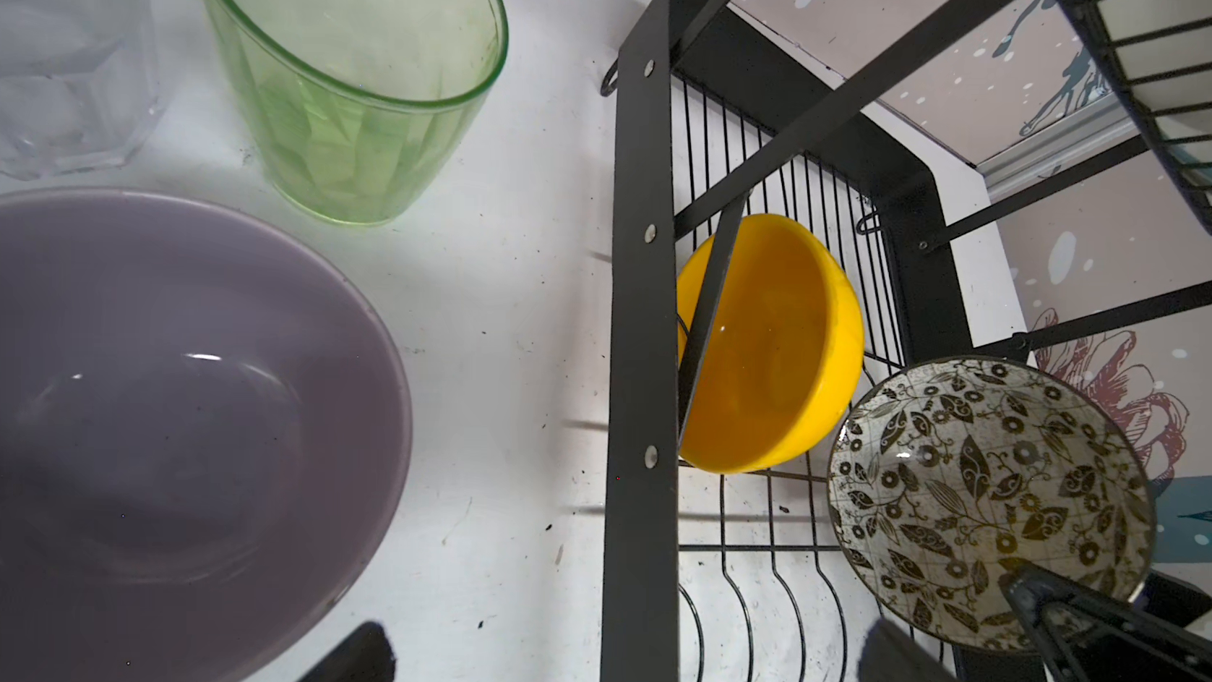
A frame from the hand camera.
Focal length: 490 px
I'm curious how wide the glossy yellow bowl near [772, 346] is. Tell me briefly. Close to 7.4 cm.
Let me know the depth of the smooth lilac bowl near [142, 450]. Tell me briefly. It's roughly 14.7 cm from the lens.
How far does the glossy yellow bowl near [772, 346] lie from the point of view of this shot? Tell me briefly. 23.3 cm, roughly.
